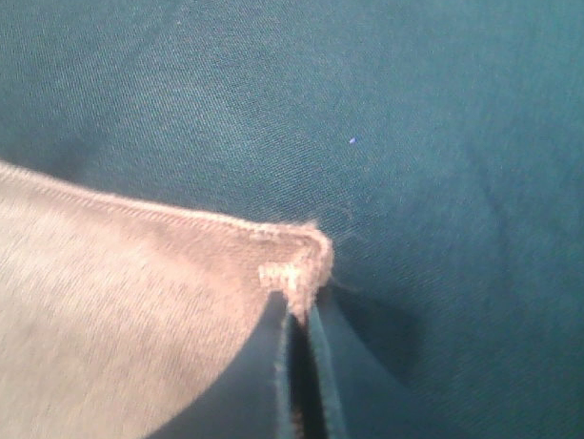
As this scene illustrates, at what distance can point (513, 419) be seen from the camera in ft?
0.670

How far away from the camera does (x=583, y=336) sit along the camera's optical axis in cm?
21.5

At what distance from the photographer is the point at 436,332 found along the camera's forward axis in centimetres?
21.9

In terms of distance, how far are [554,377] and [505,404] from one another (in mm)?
25

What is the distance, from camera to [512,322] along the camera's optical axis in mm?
219

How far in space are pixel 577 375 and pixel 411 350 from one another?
0.233 ft

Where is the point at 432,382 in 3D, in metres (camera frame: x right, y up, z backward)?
(0.062, -0.071, -0.212)

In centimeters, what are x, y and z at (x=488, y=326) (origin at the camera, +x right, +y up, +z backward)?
(8.9, -4.9, -21.9)

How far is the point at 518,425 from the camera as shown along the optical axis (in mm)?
203

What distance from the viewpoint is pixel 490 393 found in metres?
0.209

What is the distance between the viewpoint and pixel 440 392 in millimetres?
210

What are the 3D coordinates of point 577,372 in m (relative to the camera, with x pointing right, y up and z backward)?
(0.124, -0.066, -0.210)

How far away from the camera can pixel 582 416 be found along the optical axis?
0.203 meters

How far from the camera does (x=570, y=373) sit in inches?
8.27
